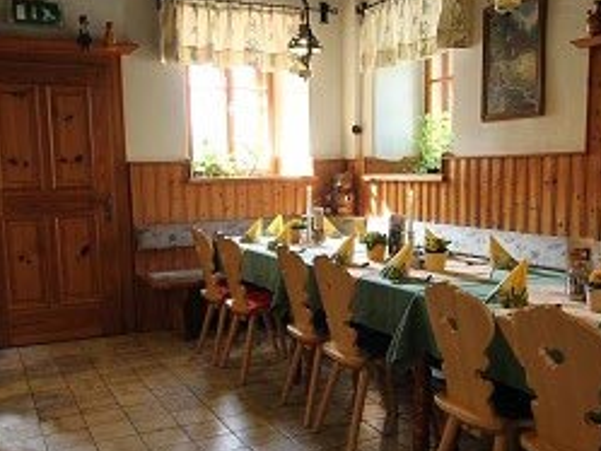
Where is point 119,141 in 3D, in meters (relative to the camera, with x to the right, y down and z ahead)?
(-1.44, -0.66, 5.88)

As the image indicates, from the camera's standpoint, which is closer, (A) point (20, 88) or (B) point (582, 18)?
(B) point (582, 18)

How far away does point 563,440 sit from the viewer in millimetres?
2162

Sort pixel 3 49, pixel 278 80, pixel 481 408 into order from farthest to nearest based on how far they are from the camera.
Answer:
1. pixel 278 80
2. pixel 3 49
3. pixel 481 408

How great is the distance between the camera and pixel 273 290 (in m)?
4.52

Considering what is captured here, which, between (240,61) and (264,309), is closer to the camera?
(264,309)

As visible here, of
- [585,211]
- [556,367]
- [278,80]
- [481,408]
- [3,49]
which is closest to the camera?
[556,367]

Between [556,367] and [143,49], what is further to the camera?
[143,49]

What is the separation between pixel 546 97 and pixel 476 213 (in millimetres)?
970

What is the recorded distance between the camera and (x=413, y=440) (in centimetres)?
324

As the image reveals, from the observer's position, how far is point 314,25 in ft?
21.8

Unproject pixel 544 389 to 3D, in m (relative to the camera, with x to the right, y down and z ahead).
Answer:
(0.73, 0.50, 2.17)

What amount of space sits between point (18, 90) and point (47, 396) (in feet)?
7.99

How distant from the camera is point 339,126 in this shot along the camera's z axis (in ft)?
22.4

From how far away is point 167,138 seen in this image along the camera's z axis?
20.0 ft

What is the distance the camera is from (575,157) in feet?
14.9

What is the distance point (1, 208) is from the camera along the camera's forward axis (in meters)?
5.50

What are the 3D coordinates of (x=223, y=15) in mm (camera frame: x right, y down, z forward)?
(-635, -1713, 6137)

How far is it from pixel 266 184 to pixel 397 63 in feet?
4.98

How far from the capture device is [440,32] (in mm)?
5353

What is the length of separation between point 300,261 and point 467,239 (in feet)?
6.72

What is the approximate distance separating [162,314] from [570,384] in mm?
4442

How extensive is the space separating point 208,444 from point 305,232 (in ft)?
6.65
